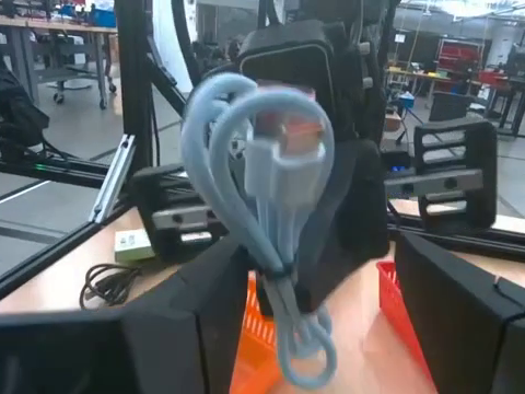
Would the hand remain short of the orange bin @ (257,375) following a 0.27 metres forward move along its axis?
no
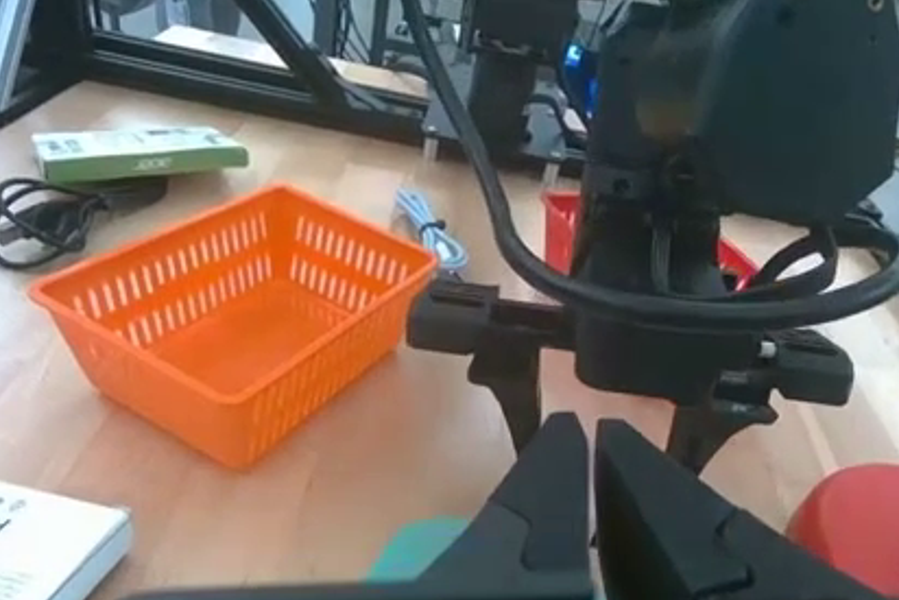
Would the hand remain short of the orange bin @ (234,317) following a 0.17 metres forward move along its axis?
yes
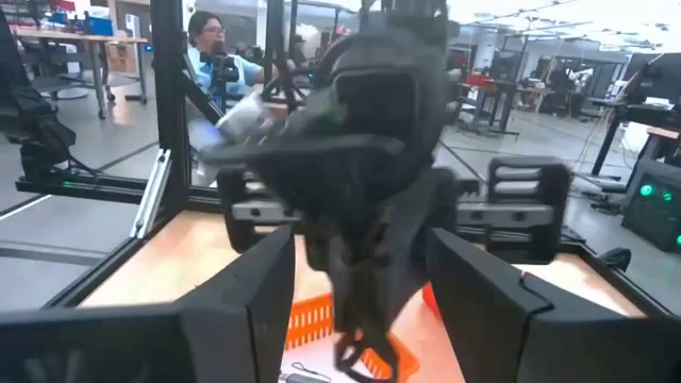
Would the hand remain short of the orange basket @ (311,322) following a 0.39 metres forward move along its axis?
no
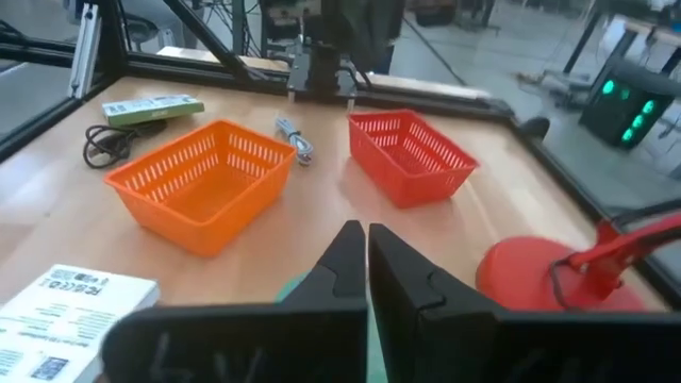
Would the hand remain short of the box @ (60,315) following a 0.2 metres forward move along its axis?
no
